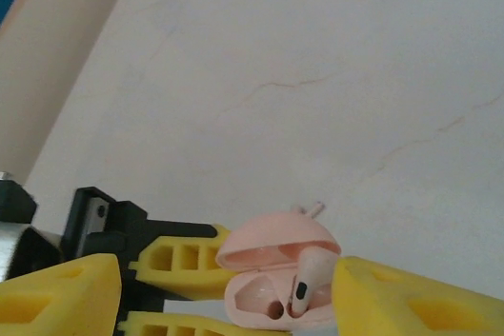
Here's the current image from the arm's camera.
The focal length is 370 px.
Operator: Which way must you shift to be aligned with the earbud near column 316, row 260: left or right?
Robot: Right
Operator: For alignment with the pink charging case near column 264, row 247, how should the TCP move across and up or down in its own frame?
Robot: Right 14 mm, then down 25 mm
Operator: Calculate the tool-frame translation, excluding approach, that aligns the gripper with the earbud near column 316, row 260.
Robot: Right 32 mm, then down 25 mm
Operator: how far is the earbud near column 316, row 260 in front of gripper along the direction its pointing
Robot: 30 mm
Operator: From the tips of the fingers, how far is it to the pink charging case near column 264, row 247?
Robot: 46 mm
